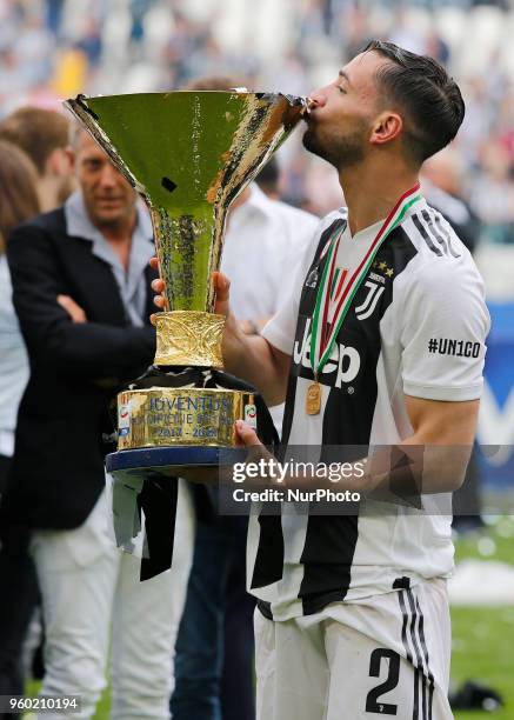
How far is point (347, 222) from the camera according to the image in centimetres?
684

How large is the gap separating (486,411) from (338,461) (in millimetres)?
15126

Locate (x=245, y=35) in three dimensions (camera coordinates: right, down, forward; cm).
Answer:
(-17, -459, 4162)

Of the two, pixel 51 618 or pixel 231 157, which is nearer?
pixel 231 157

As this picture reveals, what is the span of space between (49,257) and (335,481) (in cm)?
325

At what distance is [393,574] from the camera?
632 centimetres

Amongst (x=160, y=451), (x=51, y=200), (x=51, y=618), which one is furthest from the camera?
(x=51, y=200)

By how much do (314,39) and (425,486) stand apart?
113ft

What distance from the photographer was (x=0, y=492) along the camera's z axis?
9234 mm

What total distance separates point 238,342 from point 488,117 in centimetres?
3101

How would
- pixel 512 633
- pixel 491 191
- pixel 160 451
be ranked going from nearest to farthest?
pixel 160 451
pixel 512 633
pixel 491 191

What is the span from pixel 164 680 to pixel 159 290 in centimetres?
259

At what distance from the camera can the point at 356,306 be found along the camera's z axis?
6.41 metres

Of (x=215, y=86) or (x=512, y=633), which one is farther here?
(x=512, y=633)

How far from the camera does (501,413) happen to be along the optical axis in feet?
70.9

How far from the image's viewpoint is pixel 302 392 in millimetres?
6629

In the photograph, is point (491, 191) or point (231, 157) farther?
point (491, 191)

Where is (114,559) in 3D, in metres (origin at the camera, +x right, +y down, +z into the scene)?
(-0.44, 0.62, 9.10)

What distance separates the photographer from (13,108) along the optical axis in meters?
12.1

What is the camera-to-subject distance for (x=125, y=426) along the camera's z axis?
626 centimetres

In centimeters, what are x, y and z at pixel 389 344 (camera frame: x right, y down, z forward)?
(29, -3, 633)

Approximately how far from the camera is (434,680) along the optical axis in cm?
628

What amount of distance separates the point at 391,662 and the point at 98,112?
1.34 m
